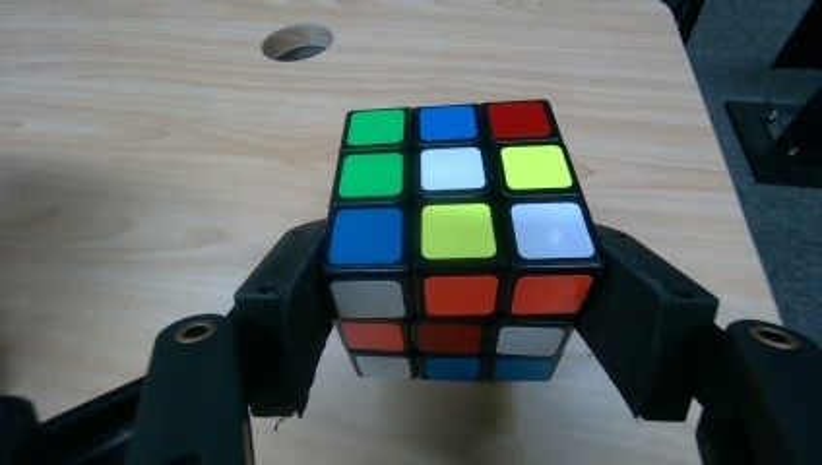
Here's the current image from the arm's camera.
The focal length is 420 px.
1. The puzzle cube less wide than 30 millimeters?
no
